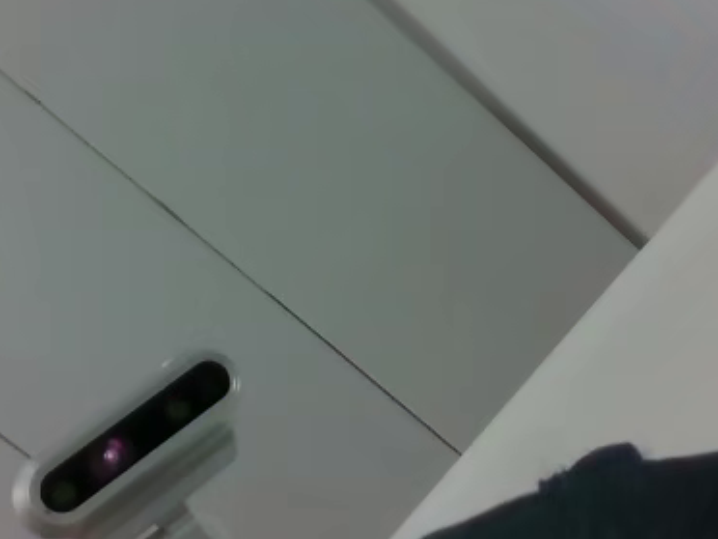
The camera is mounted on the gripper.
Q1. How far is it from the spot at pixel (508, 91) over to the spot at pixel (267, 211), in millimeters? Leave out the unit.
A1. 343

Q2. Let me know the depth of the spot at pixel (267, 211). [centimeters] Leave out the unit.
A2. 148.6

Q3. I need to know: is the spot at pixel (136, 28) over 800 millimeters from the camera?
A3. Yes

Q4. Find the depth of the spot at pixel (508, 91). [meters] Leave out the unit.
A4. 1.353

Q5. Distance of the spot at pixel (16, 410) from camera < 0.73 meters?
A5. No

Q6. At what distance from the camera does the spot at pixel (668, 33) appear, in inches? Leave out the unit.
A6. 35.8

